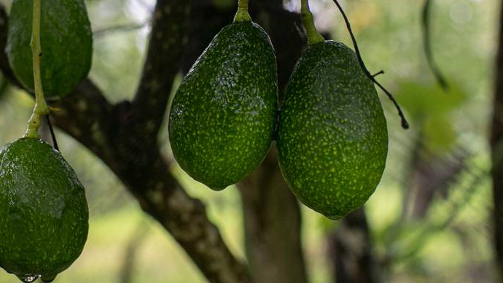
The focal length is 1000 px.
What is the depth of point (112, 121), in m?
0.779
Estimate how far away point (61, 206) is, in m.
0.575
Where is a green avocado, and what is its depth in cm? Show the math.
Pixel: (332, 131)
Edges: (326, 41), (335, 219)
Size in pixels = sqrt((335 - 326)^2 + (219 - 41)^2) = 178 px
Physical size ≈ 10.2 cm
Depth = focal length * physical size / size in pixels = 1000 * 10.2 / 178 = 57.3 cm
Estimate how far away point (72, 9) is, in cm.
66.3
